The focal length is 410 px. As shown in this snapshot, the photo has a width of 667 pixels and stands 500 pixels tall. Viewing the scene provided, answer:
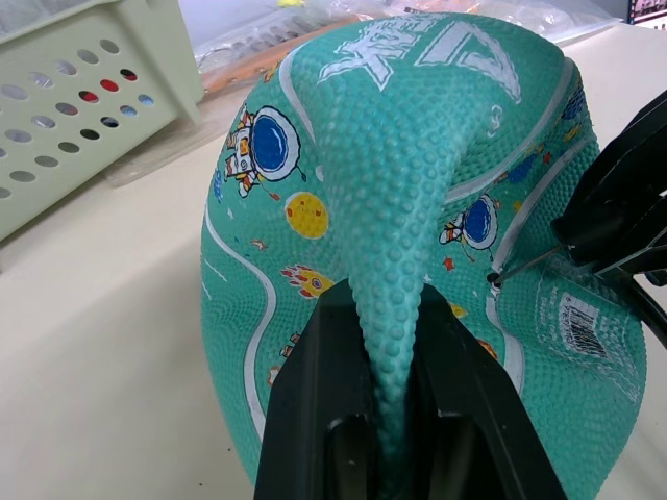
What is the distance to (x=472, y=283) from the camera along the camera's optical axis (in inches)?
5.77

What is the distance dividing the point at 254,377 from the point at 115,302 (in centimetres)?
16.6

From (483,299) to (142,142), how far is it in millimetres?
310

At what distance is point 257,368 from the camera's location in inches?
4.72

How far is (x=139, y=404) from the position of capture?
0.652 ft

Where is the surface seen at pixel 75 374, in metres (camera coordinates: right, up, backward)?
(-0.135, -0.065, -0.213)

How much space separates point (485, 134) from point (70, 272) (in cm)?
27.1

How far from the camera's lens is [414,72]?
85 millimetres

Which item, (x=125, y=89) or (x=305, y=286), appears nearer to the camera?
(x=305, y=286)

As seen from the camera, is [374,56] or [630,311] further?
[630,311]

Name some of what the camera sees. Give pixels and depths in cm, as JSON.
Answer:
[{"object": "teal ball", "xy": [416, 198], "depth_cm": 6.5}]

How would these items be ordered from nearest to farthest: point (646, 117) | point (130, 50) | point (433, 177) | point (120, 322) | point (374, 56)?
point (433, 177) < point (374, 56) < point (646, 117) < point (120, 322) < point (130, 50)

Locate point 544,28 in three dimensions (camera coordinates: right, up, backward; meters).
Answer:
(0.224, 0.237, -0.441)

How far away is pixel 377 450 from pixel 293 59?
0.09 m

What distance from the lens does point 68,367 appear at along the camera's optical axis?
216 millimetres

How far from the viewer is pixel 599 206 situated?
0.405 ft

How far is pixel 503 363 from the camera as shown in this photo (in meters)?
0.12

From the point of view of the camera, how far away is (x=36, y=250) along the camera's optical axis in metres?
0.28
